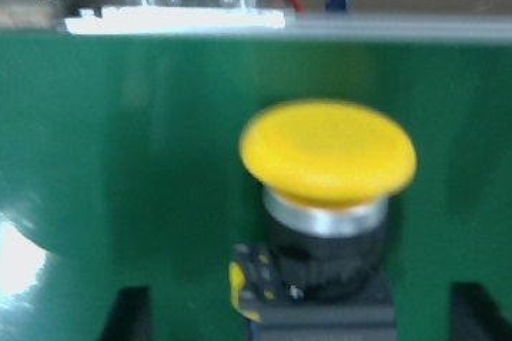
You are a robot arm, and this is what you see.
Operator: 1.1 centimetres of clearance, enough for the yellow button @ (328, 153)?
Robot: nope
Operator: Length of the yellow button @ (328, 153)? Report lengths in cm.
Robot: 4.2 centimetres
